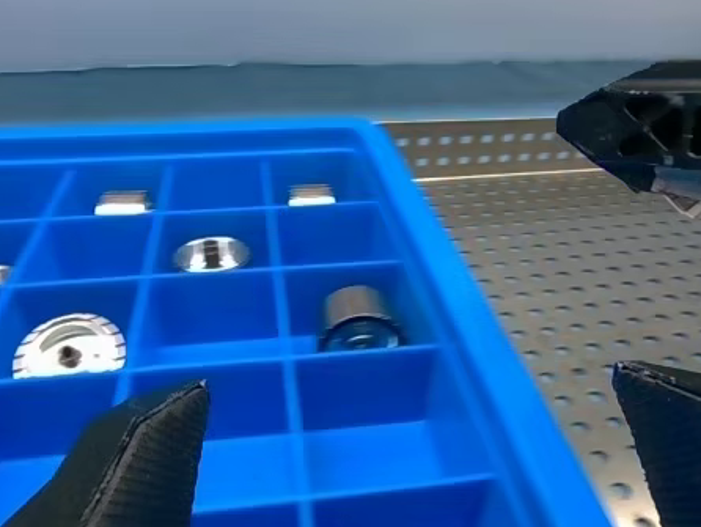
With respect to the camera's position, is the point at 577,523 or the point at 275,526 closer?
the point at 577,523

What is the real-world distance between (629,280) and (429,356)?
0.183 metres

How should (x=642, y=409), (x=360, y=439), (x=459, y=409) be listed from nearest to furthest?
(x=642, y=409) < (x=459, y=409) < (x=360, y=439)

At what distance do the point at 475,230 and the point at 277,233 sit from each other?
13.8 centimetres

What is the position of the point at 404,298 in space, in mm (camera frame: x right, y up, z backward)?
(22, -14, -253)

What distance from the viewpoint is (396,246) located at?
272 millimetres

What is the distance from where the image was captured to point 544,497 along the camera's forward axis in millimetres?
143

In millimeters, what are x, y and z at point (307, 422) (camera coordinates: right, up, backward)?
(-16, -58, -223)

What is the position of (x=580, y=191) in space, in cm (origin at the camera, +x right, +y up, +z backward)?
(16.5, 5.1, -44.8)

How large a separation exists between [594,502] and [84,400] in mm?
158

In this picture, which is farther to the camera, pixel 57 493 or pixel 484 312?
pixel 484 312

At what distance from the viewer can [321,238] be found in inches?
12.40

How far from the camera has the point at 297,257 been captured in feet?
1.032

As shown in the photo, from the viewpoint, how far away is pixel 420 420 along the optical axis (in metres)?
0.231

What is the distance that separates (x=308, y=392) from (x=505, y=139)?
30.8 centimetres

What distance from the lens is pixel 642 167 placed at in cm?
12.9

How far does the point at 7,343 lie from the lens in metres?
0.227

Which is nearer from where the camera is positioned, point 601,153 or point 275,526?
point 601,153

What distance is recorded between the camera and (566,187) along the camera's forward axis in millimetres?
453

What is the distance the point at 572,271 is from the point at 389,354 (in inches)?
7.10

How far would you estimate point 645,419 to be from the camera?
9.3cm

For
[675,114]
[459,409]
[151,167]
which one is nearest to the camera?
[675,114]

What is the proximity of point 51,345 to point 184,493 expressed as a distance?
15.5cm
